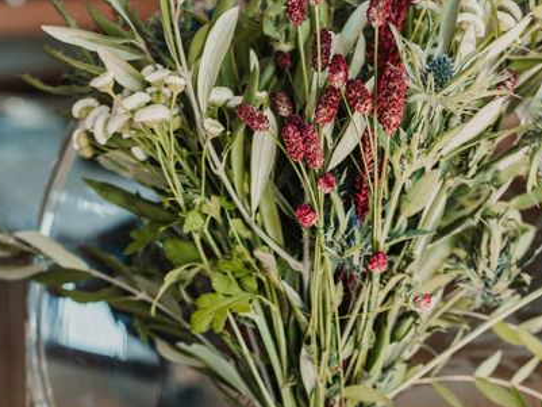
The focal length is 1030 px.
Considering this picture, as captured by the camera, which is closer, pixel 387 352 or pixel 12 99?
pixel 387 352

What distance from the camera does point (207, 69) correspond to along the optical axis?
1.49 ft

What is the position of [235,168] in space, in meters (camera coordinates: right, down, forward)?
(-0.02, -0.02, 0.48)

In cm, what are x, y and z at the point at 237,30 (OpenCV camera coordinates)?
(-2, -9, 51)

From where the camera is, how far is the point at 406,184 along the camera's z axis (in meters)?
0.48

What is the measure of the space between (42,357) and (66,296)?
8 centimetres

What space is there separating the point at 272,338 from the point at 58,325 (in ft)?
0.57

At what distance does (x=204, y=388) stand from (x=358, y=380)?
17 cm

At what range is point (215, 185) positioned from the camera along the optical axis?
20.0 inches

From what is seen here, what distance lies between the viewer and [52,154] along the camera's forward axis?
1790mm

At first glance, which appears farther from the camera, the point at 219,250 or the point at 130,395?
the point at 130,395

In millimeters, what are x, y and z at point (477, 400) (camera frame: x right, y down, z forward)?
(116, 111, 575)

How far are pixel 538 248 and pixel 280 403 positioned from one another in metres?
0.16

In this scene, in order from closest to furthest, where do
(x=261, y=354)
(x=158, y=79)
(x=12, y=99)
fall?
(x=158, y=79), (x=261, y=354), (x=12, y=99)

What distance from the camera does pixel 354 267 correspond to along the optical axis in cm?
47

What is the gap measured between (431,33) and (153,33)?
14 cm

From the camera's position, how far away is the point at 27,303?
0.66 metres

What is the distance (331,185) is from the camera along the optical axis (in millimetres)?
445

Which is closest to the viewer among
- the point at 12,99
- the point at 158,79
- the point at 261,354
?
the point at 158,79

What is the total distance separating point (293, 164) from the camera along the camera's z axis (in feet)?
1.47

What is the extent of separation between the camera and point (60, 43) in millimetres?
544

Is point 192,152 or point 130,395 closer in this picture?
point 192,152

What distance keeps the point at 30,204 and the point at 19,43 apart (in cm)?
220
